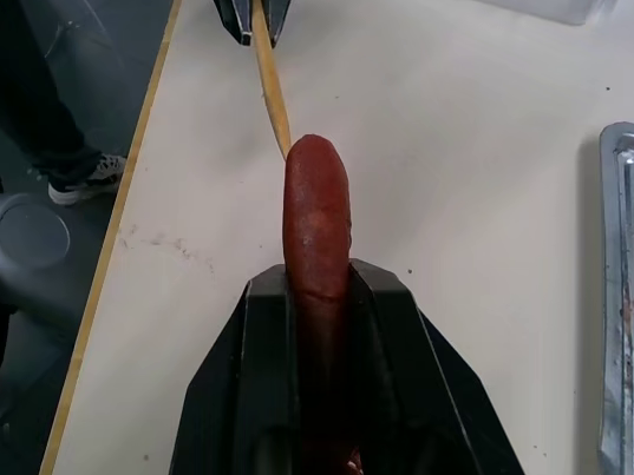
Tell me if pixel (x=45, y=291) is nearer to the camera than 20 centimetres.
nope
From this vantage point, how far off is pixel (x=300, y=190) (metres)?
0.087 metres
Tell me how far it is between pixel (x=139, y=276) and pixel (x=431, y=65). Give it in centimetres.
20.6 centimetres
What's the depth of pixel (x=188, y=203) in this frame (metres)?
0.233 metres
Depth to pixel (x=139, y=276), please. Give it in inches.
8.2 inches
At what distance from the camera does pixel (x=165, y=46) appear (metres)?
0.292 metres
